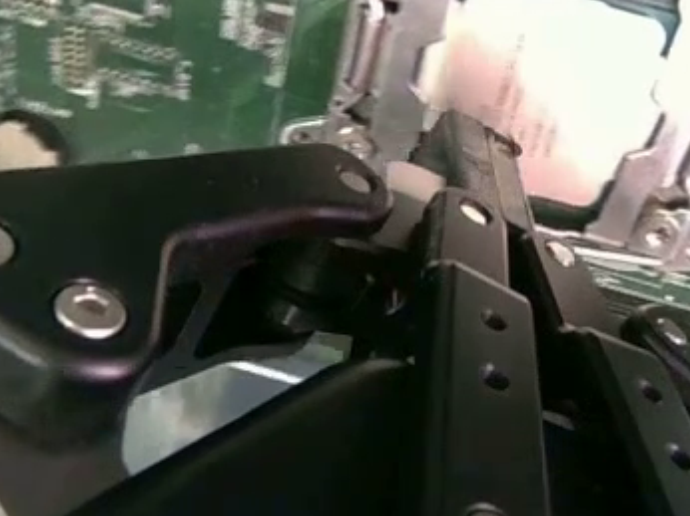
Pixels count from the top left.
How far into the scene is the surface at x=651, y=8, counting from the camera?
14.4 centimetres.
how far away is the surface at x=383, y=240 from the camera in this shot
About 11.2 centimetres.
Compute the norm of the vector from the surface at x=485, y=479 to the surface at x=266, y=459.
It comes to 1.9 centimetres.
